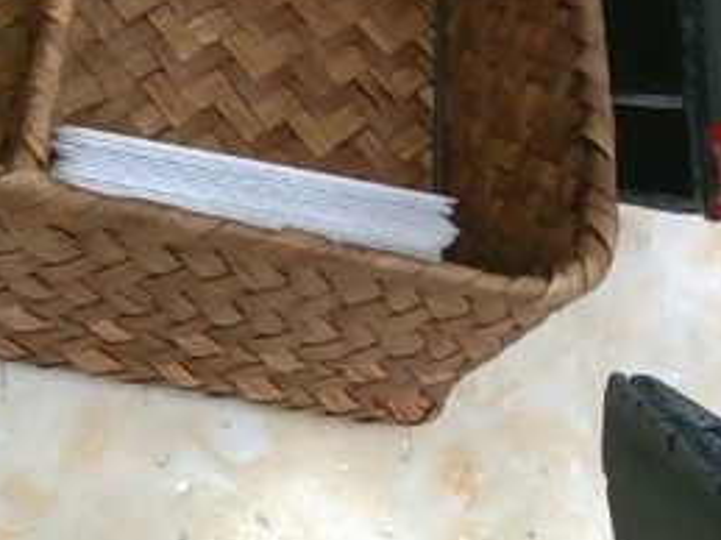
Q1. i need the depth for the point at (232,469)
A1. about 0.268 m

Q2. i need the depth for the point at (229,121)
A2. about 0.299 m

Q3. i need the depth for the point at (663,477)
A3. about 0.127 m

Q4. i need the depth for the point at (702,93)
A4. about 0.242 m

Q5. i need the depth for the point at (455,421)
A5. about 0.295 m

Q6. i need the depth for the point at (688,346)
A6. about 0.333 m

